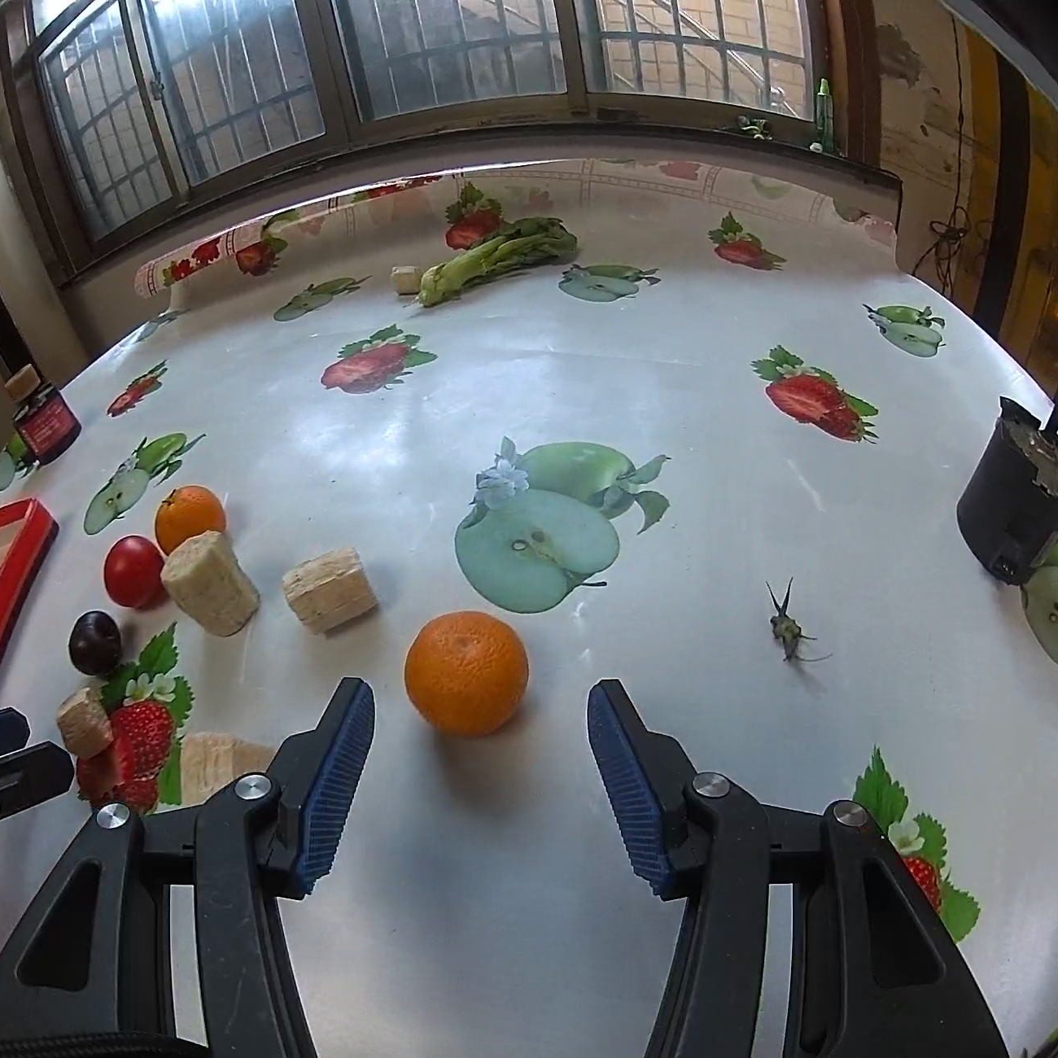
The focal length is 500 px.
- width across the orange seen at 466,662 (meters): 0.03
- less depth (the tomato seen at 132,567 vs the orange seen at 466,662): orange
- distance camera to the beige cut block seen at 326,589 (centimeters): 16
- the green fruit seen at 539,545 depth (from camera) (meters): 0.18
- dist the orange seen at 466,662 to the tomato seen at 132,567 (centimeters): 16
